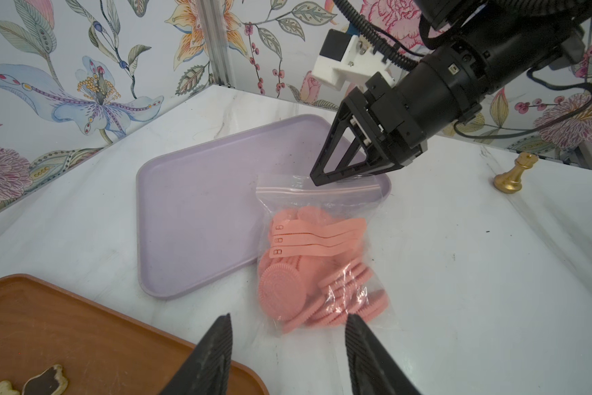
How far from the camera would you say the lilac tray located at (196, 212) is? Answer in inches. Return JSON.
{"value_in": 11.2}
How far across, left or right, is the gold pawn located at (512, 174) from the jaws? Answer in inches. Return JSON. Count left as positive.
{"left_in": -11.1}
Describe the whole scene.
A black robot gripper holds the top of a clear zip bag of pink-orange plastic pieces, partly over a pale purple tray on a white surface. A brown tray with small dark and cream-coloured items on it is at the lower left, and a gold chess pawn lies on its side at the right. Floral-patterned panels stand behind, and two black gripper fingers show at the bottom edge.
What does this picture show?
It shows a robot gripper at a clear zip bag of pink-orange plastic pieces on a white surface, with a pale purple tray, a brown tray and a small gold chess piece around it.
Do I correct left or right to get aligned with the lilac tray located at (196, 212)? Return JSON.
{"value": "left"}
